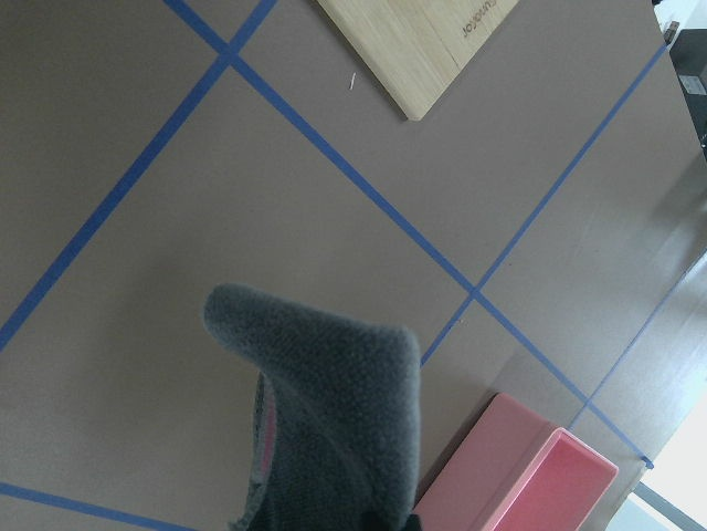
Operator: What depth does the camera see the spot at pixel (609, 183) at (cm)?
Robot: It's about 68.8 centimeters away.
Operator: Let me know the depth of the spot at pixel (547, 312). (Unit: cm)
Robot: It's roughly 72.1 centimeters from the lens.
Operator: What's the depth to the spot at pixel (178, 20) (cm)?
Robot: Roughly 37.0 centimeters from the viewpoint.
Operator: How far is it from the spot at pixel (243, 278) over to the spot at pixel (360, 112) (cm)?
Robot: Estimated: 18.5 centimeters.
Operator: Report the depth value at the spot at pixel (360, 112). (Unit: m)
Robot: 0.468 meters from the camera.
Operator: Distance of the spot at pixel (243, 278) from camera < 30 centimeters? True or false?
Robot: False
